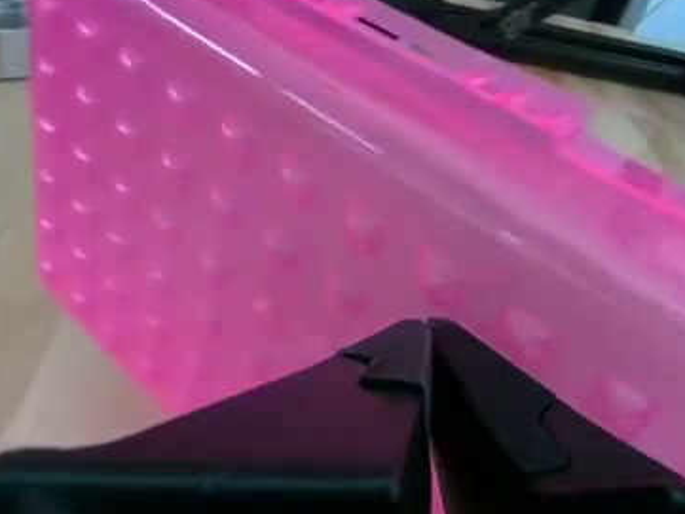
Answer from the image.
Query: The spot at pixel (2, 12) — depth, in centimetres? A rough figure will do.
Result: Depth: 38 cm.
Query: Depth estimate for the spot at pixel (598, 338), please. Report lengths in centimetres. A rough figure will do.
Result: Looks like 10 cm.
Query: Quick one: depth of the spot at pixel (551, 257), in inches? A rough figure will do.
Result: Looks like 4 in.
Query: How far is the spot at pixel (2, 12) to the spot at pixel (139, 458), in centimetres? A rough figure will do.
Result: Best guess: 42 cm.
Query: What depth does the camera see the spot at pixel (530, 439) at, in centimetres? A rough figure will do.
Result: Around 7 cm.
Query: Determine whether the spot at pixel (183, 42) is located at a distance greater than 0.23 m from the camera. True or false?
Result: False.
